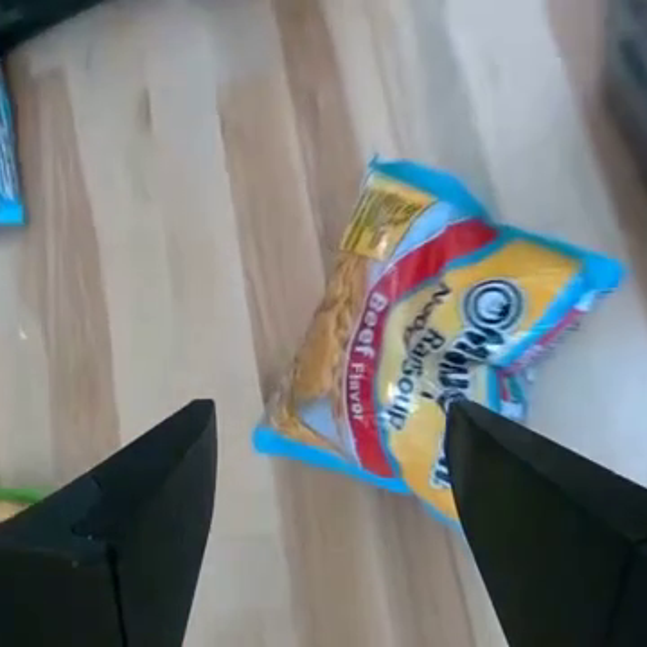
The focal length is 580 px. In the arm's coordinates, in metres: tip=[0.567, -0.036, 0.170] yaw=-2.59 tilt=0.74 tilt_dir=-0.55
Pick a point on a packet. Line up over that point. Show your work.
Packet: at (435, 385)
Where the gripper would land: (448, 468)
Error right in the picture ≈ 0.003 m
Error up in the picture ≈ 0.028 m
Picture right, in the arm's axes = (cos(yaw), sin(yaw)) = (cos(-2.59), sin(-2.59)) = (-0.852, -0.524)
Picture up, in the arm's axes = (-sin(yaw), cos(yaw)) = (0.524, -0.852)
Move = error right · picture right + error up · picture up = 0.003 · (-0.852, -0.524) + 0.028 · (0.524, -0.852) = (0.012, -0.025) m
Target = tip + move = (0.567, -0.036) + (0.012, -0.025) = (0.579, -0.061) m
Length of the move = √(0.012² + (-0.025)²) = 0.028 m
Already lined up (within 0.02 m)? 0.028 ≥ 0.02, so no
